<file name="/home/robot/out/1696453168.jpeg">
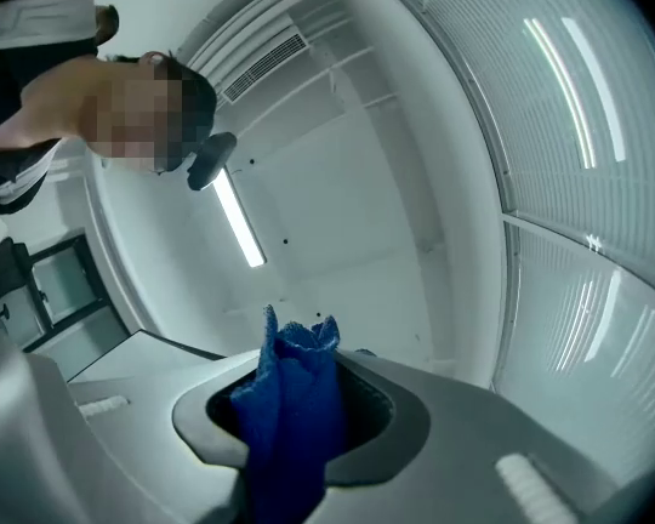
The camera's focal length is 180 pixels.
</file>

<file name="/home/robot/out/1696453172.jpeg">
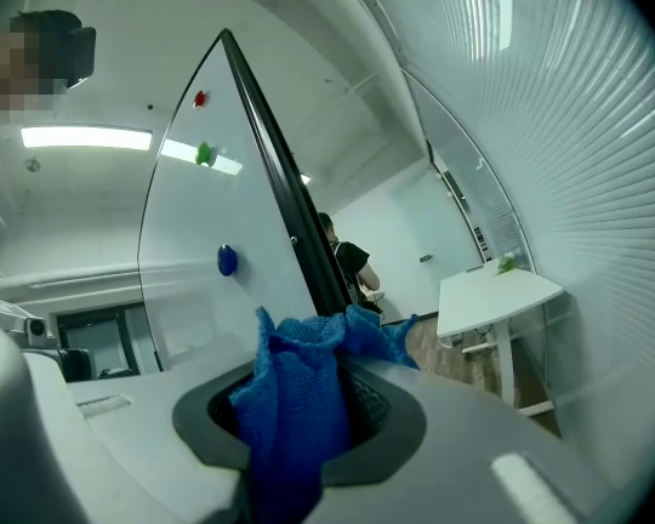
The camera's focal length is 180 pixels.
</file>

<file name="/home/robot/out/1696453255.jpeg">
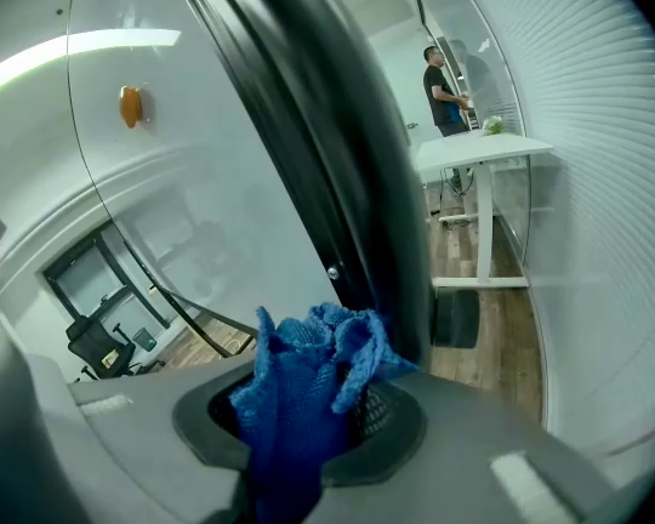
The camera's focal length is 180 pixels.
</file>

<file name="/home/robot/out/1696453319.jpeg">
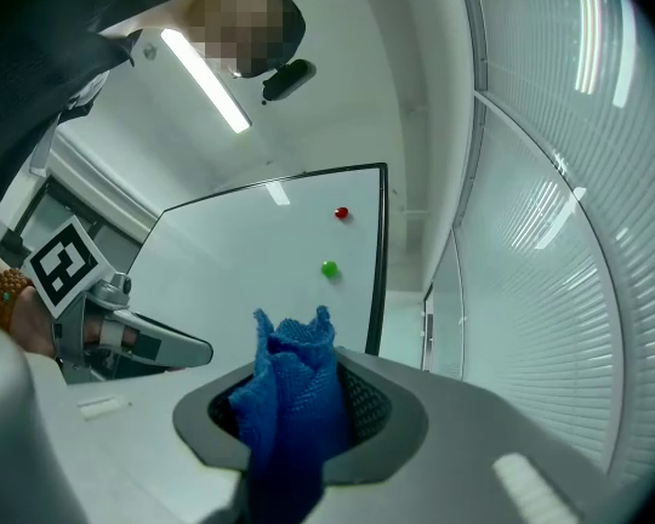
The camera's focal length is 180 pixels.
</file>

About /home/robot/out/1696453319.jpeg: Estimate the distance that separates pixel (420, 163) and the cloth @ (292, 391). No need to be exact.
2.6 m
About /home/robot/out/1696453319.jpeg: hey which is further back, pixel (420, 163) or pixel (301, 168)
pixel (301, 168)
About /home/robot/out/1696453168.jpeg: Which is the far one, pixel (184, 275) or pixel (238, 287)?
pixel (238, 287)
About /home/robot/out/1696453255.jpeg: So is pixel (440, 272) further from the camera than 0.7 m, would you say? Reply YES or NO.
YES
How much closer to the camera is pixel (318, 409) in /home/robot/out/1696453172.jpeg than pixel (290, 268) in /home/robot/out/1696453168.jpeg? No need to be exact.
2.2 m
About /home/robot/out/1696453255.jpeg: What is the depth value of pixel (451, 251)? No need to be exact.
1.4 m
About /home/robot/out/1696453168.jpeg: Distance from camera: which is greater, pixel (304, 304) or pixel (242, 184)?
pixel (304, 304)
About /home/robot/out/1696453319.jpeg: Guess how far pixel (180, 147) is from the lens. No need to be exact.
1.8 m
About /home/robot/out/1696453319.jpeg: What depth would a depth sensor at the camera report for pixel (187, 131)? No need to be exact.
1.7 m
